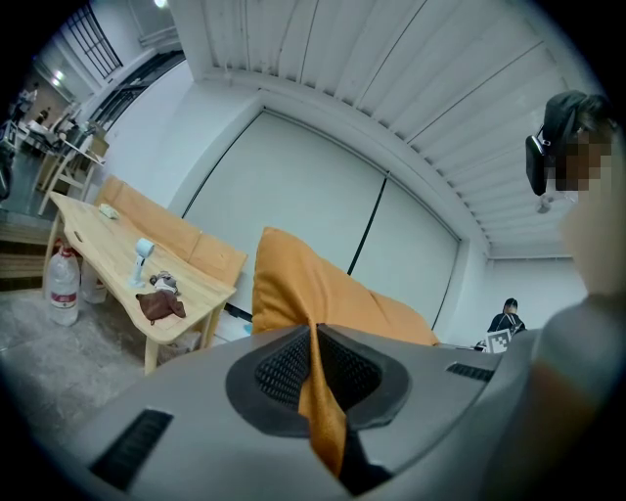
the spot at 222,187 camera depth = 1.24m
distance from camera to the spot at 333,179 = 1.45m
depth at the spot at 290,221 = 1.36m
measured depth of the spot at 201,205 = 1.20m
